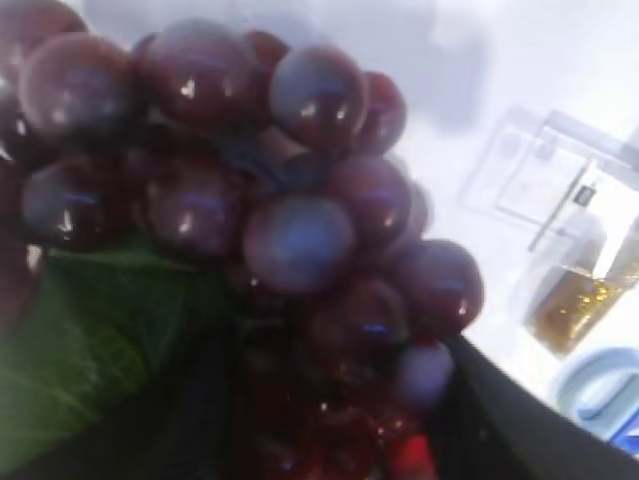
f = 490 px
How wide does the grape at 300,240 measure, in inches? 0.8 in
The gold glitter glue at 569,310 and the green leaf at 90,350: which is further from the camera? The gold glitter glue
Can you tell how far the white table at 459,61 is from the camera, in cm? 12.1 cm
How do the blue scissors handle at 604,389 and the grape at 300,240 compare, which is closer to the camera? The grape
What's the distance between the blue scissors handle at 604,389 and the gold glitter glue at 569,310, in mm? 53 mm
